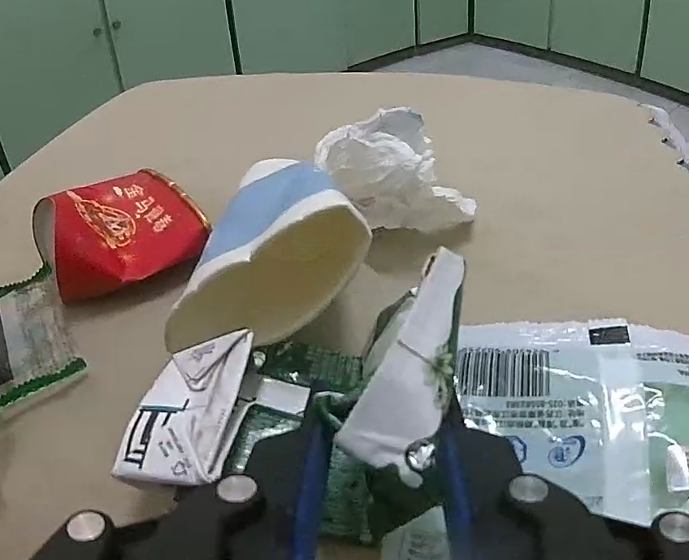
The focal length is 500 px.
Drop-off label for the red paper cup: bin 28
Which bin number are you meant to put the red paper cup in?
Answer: Bin 28
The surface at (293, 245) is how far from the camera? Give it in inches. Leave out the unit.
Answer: 5.7
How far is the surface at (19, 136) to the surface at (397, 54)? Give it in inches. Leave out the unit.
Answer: 62.8
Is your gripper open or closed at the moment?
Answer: It is partly closed, with a crumpled green-and-white piece of packaging between its fingers.
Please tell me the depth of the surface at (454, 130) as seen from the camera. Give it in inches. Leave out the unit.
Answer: 12.7
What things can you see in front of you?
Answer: Paper cups, crumpled tissue, crushed cartons, plastic wrappers, table, green cabinets
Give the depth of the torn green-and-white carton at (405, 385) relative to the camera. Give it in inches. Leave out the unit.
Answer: 4.0
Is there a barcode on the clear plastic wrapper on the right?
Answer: Yes, a black barcode.
